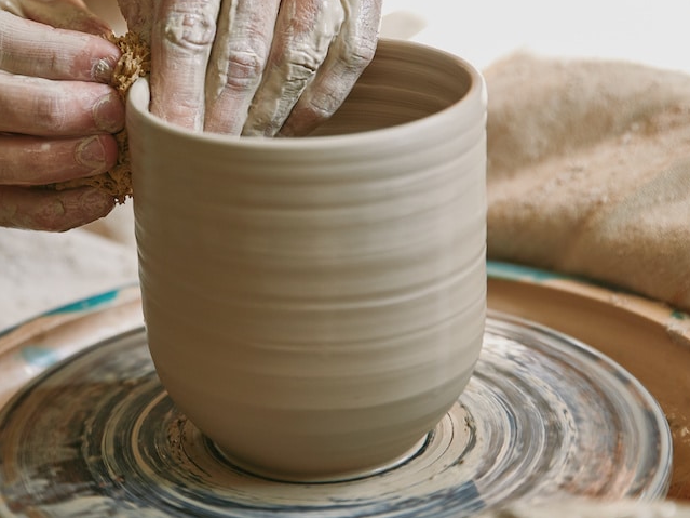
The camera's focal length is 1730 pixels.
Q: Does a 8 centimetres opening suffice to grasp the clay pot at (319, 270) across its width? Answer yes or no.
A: No
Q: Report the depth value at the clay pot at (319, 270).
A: Approximately 54.2 centimetres
